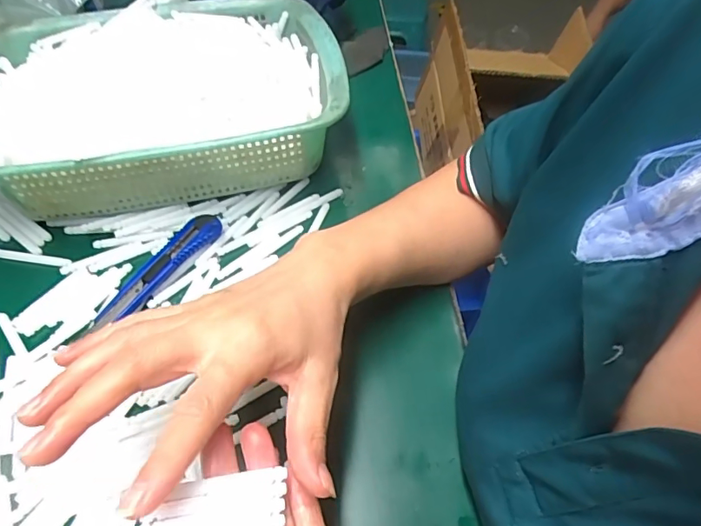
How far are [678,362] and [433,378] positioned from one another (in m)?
0.169

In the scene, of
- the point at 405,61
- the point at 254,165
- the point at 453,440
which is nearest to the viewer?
the point at 453,440

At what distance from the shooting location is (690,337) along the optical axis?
0.578 ft

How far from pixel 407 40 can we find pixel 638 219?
169.1 centimetres

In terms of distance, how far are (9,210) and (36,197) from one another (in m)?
0.058

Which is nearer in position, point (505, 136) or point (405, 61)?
point (505, 136)

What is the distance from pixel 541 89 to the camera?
792 millimetres

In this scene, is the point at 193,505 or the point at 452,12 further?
the point at 452,12

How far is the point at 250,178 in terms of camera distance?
0.406 meters

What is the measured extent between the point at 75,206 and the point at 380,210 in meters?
0.234

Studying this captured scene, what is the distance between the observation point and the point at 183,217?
0.408 metres

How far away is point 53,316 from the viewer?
0.353m

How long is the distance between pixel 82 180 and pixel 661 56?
0.358 metres

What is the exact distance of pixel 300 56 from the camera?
457 millimetres

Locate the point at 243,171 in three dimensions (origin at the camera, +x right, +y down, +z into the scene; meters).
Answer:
(-0.083, -0.071, 0.396)

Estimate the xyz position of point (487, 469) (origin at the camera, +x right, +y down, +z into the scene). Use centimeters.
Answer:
(6.7, 10.1, 24.1)

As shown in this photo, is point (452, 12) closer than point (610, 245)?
No

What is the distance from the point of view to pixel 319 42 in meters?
0.444

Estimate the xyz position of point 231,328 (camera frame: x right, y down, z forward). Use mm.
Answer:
(-55, 30, 234)

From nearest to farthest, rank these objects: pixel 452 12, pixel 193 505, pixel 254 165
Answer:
pixel 193 505 < pixel 254 165 < pixel 452 12

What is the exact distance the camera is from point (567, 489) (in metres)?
0.204

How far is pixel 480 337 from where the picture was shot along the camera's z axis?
0.918 ft

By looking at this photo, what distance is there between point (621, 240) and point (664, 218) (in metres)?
0.016
